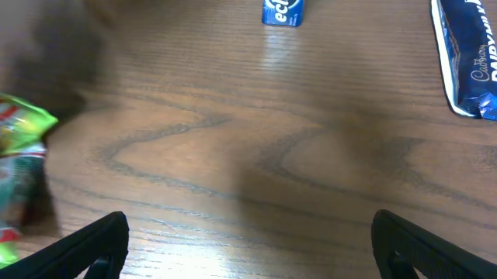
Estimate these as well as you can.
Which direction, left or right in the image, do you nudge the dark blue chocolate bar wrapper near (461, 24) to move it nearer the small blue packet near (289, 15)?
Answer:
Left
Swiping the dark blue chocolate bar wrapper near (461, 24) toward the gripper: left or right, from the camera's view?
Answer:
Left
